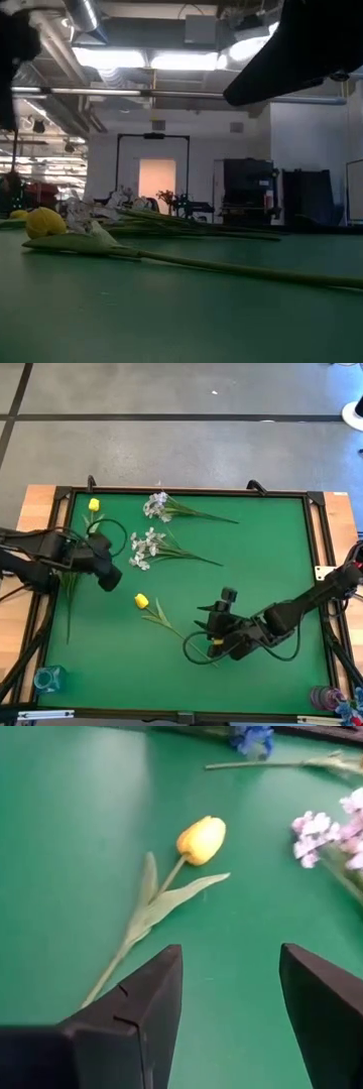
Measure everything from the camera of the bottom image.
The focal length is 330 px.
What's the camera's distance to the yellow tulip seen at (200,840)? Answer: 28.2 centimetres.
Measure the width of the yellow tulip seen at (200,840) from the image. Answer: I'd put it at 3.2 centimetres.
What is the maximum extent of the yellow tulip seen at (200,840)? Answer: Looks like 5.0 centimetres.
